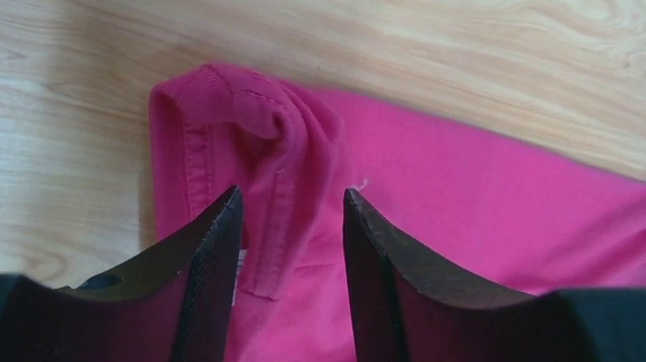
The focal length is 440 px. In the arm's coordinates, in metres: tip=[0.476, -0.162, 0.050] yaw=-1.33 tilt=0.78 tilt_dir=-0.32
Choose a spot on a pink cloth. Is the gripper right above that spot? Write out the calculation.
Pink cloth: at (529, 218)
Spot straight below the gripper: (263, 183)
Error right in the picture ~ 0.187 m
Error up in the picture ~ -0.053 m
Picture right, in the arm's axes = (cos(yaw), sin(yaw)) = (cos(-1.33), sin(-1.33)) = (0.238, -0.971)
Picture up, in the arm's axes = (-sin(yaw), cos(yaw)) = (0.971, 0.238)
Move = error right * picture right + error up * picture up = 0.187 * (0.238, -0.971) + (-0.053) * (0.971, 0.238) = (-0.007, -0.194) m
Goal = tip + move = (0.476, -0.162) + (-0.007, -0.194) = (0.469, -0.356) m
Length of the move = sqrt((-0.007)**2 + (-0.194)**2) = 0.194 m
Lined up (within 0.02 m)? 0.194 >= 0.02, so no
